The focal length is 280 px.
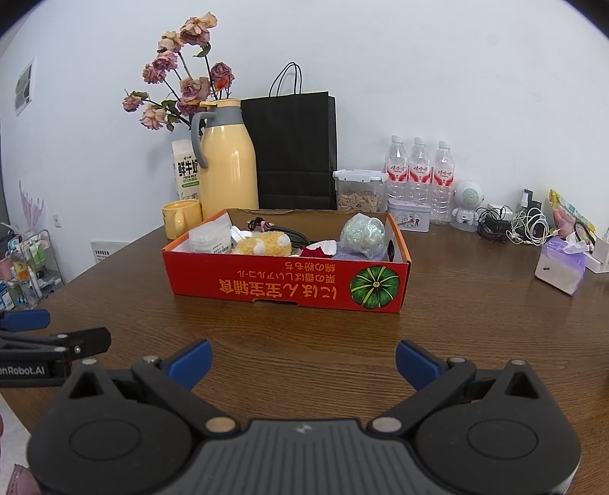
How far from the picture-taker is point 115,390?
0.06 meters

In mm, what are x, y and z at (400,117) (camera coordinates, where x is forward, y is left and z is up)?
(638, -254, 416)

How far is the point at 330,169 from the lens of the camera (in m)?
0.64

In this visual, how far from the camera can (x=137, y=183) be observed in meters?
0.93

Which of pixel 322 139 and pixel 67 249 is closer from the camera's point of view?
pixel 322 139

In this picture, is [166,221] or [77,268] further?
[77,268]

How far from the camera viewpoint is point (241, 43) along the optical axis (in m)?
0.63

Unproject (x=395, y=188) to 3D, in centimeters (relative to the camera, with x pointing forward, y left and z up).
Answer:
(68.0, -23.3, 22.1)

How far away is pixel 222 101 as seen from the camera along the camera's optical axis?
0.52 meters

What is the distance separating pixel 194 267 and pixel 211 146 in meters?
0.33

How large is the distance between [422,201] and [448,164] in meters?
0.12

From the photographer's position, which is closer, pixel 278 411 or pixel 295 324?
pixel 278 411

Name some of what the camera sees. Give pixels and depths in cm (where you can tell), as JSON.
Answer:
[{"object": "yellow plush toy", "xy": [265, 242], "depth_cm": 42.6}, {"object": "red cardboard box", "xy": [282, 284], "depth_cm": 34.7}, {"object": "white plastic container", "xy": [210, 238], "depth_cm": 38.3}, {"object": "tissue pack", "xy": [560, 267]}]

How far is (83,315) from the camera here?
338mm

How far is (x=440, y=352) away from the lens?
0.28 m

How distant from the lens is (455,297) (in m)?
0.37

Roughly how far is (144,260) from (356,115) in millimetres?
631

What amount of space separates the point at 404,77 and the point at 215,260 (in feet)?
2.20
